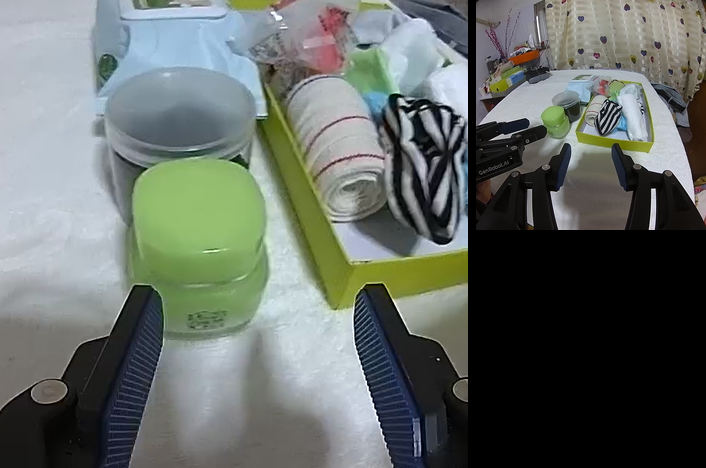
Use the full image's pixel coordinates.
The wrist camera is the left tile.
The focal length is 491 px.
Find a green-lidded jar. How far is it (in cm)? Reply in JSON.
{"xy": [199, 247], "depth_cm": 15.9}
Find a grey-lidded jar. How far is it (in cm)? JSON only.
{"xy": [178, 120], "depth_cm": 21.0}
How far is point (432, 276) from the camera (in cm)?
20.9
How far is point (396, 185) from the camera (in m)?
0.211
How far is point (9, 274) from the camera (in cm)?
20.4
